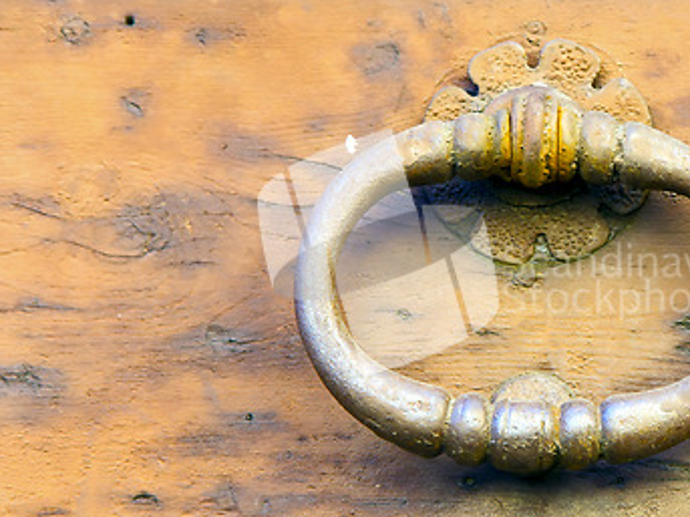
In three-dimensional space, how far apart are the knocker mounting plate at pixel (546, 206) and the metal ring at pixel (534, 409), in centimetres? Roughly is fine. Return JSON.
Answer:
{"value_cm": 7}
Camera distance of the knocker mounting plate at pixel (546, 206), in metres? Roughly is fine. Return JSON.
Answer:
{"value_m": 0.51}
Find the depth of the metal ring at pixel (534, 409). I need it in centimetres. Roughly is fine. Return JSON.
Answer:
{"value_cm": 48}
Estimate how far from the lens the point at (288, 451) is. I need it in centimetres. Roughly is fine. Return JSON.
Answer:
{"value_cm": 50}
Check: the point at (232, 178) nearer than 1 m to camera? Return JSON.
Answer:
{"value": true}
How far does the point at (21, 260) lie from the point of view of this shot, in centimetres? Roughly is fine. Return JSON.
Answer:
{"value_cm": 51}
